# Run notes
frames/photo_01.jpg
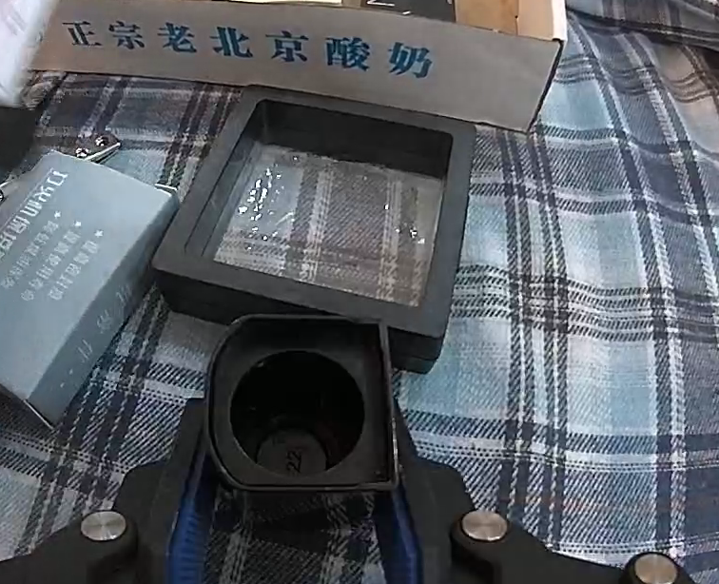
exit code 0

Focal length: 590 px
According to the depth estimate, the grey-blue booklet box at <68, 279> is 5 inches from the camera.
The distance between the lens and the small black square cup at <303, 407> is 4 inches.
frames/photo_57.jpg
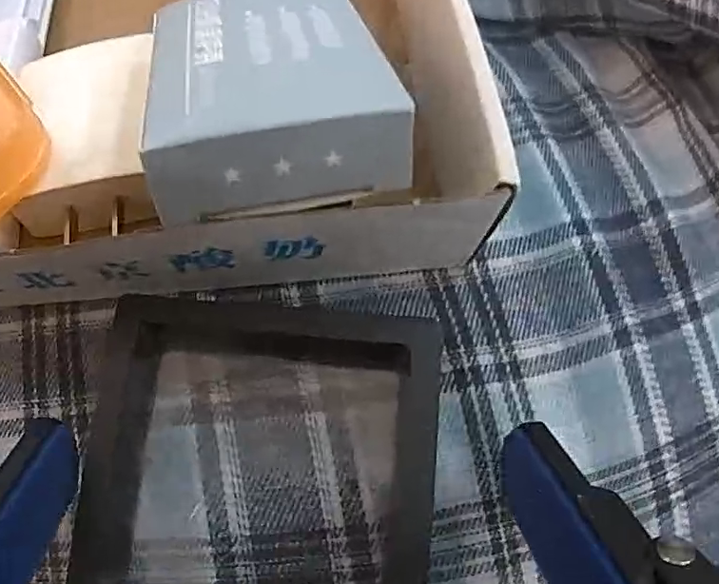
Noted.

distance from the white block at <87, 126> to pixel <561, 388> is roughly 5 inches
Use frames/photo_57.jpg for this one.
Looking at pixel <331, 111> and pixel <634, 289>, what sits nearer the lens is pixel <331, 111>.
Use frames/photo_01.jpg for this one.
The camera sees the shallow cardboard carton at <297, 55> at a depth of 7 inches.
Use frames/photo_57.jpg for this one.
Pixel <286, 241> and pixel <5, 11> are 5 inches apart.
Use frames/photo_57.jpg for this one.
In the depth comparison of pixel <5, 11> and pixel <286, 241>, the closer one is pixel <286, 241>.
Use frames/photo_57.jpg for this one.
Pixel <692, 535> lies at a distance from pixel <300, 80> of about 5 inches.
